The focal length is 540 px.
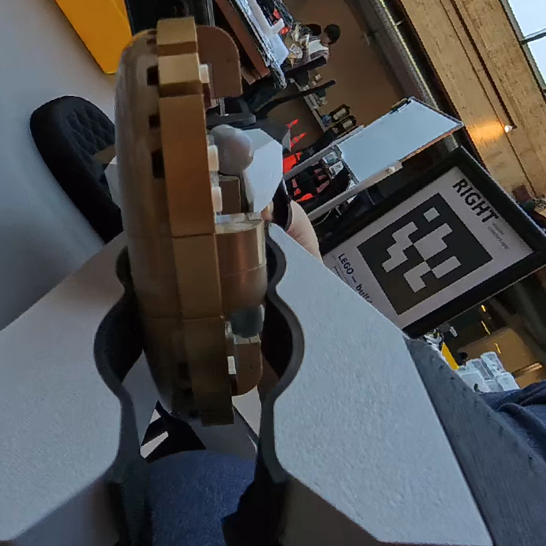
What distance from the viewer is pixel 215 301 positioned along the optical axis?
9.9 cm

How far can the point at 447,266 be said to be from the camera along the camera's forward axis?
83.7 centimetres

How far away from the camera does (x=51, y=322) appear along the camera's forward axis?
3.71 inches

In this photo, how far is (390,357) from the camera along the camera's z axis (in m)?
0.093

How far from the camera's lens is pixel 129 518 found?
7.4 cm

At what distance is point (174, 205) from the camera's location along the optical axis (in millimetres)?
94

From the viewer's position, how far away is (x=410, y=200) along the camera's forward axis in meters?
0.919

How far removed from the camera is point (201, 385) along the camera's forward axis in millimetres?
107
